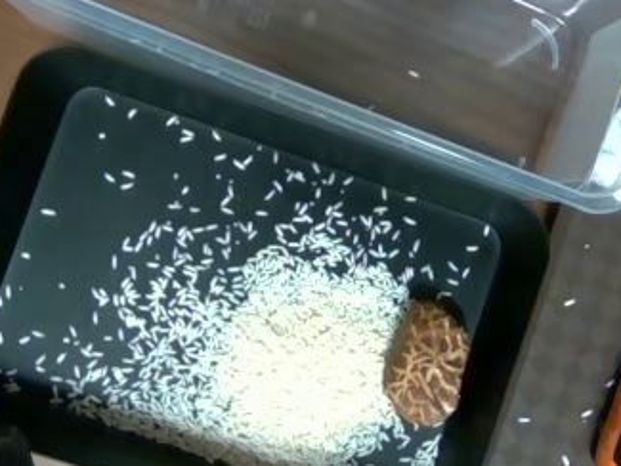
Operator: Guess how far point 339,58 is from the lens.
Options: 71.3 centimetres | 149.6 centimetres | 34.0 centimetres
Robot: 34.0 centimetres
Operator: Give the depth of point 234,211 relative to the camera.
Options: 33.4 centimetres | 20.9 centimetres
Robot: 33.4 centimetres
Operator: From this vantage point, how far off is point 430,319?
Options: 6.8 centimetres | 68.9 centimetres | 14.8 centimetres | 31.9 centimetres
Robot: 31.9 centimetres
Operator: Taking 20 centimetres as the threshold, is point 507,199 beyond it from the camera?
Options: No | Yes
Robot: Yes
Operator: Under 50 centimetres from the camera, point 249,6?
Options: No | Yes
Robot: Yes
